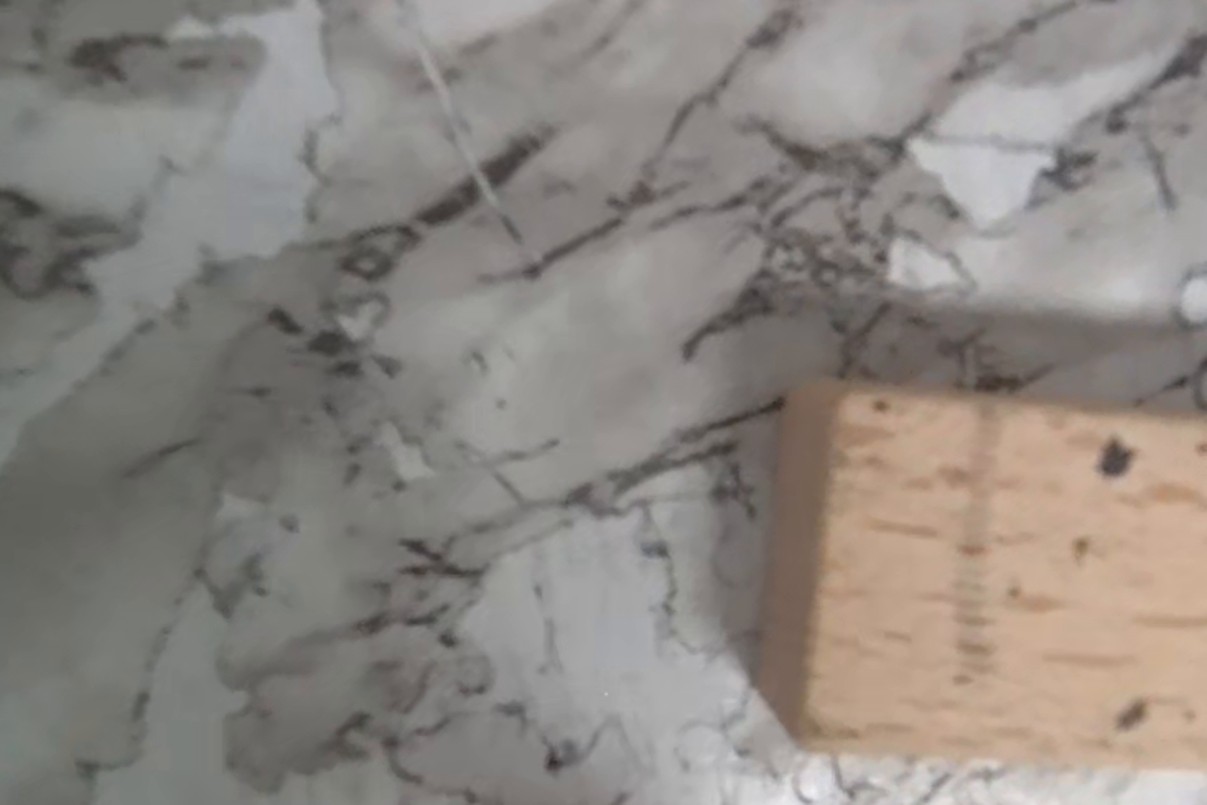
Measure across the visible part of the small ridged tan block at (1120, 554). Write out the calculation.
Actual size ≈ 2.9 cm
Edge pixels: (1102, 764), (1133, 410)
Size in pixels = √((1133 − 1102)² + (764 − 410)²) = 355 px
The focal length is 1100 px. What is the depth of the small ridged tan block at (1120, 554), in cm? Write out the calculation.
Depth = focal length × actual size ÷ size in pixels = 1100 × 2.9 ÷ 355 = 9.0 cm
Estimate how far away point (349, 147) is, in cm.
9.5
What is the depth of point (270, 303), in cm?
9.6
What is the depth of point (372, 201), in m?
0.10
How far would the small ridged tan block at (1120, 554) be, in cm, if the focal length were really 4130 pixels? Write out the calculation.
Depth = focal length × actual size ÷ size in pixels = 4130 × 2.9 ÷ 355 = 33.7 cm
